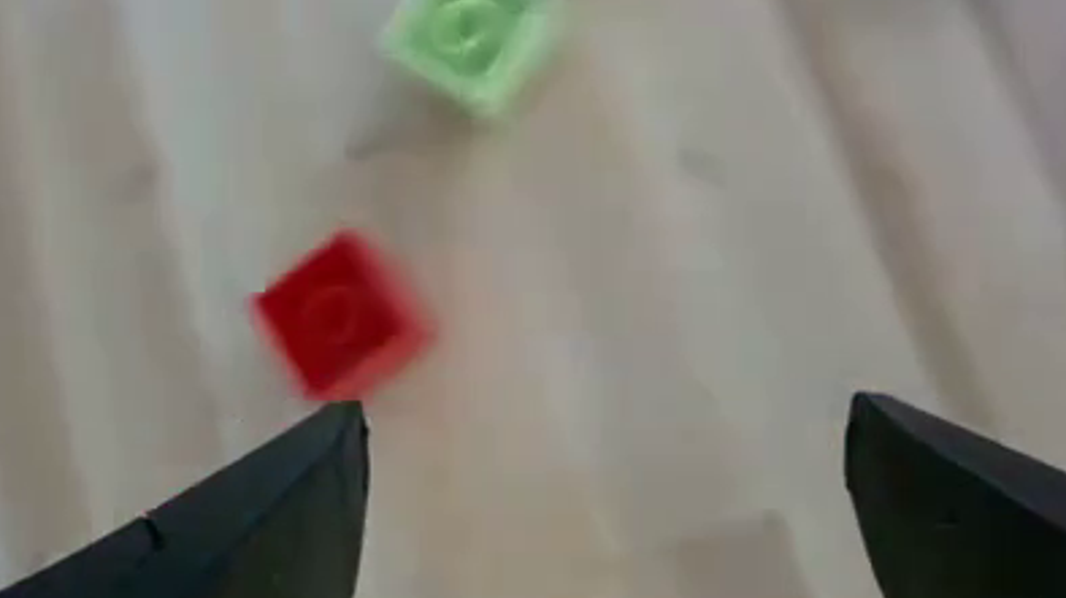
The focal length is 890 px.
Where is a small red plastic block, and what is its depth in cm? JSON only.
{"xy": [339, 317], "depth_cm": 21.5}
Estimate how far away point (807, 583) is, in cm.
20.5
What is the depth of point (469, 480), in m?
0.225
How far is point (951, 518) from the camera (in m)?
0.084
